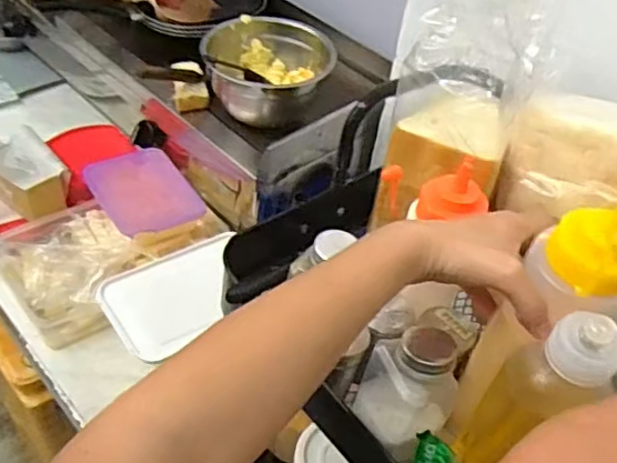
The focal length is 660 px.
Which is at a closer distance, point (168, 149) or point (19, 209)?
point (19, 209)

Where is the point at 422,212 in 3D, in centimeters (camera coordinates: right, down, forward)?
(8.8, -1.3, 52.0)

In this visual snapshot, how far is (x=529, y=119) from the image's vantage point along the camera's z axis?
1.738ft

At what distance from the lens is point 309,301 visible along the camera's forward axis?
1.163 feet

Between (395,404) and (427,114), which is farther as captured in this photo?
(427,114)

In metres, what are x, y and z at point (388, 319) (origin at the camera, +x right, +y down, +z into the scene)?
(0.066, 0.074, 0.539)

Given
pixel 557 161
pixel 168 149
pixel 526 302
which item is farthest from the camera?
pixel 168 149

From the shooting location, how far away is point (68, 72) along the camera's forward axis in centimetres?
112.3

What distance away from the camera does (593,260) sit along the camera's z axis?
0.41 metres

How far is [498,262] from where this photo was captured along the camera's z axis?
1.320 ft

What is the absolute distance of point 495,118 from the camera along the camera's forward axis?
530mm

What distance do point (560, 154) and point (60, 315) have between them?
606 mm

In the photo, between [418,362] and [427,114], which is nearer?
[418,362]

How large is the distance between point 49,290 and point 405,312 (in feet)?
1.56

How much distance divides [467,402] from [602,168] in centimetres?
20.1

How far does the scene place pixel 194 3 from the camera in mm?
1057

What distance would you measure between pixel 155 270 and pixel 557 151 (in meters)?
0.50

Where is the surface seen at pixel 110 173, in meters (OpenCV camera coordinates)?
(-0.270, -0.076, 0.899)

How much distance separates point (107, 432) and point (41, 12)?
96.5 cm

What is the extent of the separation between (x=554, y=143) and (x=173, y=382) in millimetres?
362

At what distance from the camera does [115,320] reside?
0.77 m

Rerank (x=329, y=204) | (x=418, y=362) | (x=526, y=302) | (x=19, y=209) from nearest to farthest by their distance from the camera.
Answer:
(x=526, y=302) → (x=418, y=362) → (x=329, y=204) → (x=19, y=209)

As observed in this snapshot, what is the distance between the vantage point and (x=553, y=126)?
1.684 ft
